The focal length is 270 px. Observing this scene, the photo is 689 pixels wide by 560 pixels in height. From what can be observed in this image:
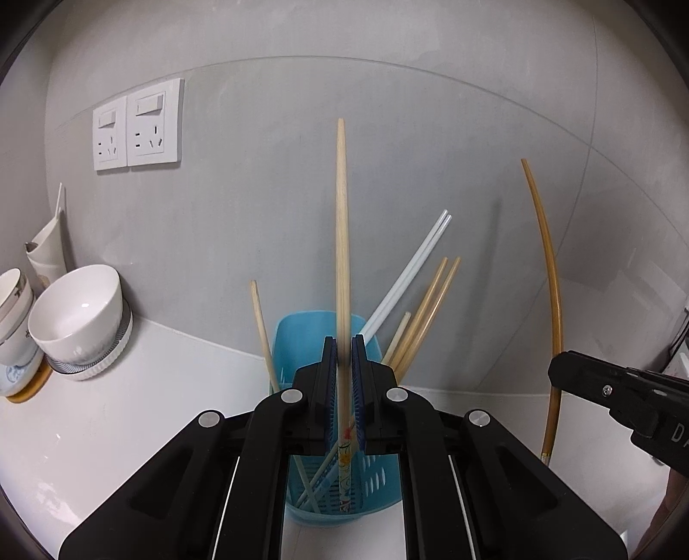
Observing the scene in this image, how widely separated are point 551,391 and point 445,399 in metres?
0.23

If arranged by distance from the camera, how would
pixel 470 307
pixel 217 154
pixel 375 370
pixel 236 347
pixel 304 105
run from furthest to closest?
pixel 236 347, pixel 470 307, pixel 217 154, pixel 304 105, pixel 375 370

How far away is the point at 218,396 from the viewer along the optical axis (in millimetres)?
268

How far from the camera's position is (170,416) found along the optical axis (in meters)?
0.23

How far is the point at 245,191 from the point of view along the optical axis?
214mm

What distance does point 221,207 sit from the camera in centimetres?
22.5

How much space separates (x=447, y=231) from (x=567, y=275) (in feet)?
0.51

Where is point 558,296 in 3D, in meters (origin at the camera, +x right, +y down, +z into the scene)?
(0.119, 0.007, 0.110)

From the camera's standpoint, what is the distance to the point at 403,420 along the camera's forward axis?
69 millimetres

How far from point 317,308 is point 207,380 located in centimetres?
17.2

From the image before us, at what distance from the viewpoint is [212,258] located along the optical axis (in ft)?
0.84

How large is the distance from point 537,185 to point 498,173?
0.04 meters

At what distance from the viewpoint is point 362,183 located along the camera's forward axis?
19.9 centimetres

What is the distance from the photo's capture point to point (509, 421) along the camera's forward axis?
0.899ft

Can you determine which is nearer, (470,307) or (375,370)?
(375,370)

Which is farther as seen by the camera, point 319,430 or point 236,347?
point 236,347

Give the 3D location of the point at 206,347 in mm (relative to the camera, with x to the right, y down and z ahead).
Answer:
(-188, 89, 325)
